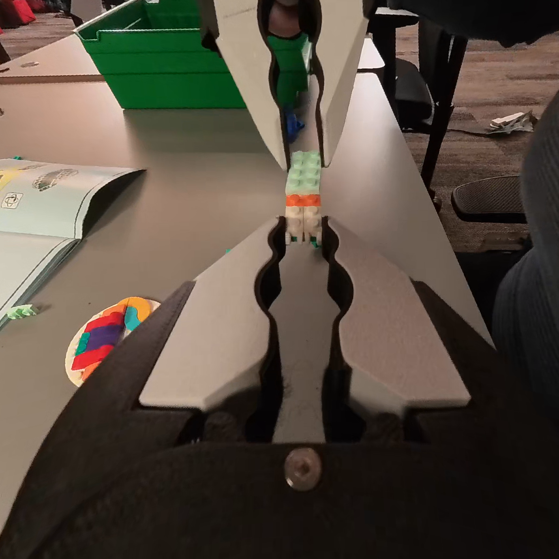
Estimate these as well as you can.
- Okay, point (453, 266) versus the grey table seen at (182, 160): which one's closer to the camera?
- Point (453, 266) is nearer the lens.
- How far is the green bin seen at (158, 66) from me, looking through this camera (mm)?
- 414 millimetres from the camera.
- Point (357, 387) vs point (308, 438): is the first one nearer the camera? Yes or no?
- Yes.
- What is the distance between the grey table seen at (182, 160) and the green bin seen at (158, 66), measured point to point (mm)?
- Close to 161 millimetres.
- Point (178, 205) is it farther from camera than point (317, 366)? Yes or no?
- Yes.
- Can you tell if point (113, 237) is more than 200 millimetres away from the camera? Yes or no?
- Yes.
